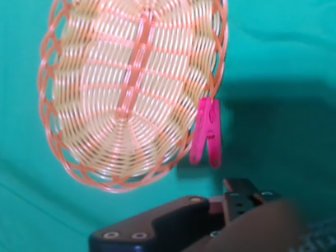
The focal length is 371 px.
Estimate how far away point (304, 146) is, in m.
0.347
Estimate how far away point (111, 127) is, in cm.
34.6
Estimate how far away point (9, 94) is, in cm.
36.0
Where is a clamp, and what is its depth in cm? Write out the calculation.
Location: (206, 133)
Endpoints: (193, 132), (220, 132)
Size in the image = 220 - 193 = 27 px
Real size: about 2.2 cm
Depth = focal length * real size / size in the image = 371 * 2.2 / 27 = 30.2 cm
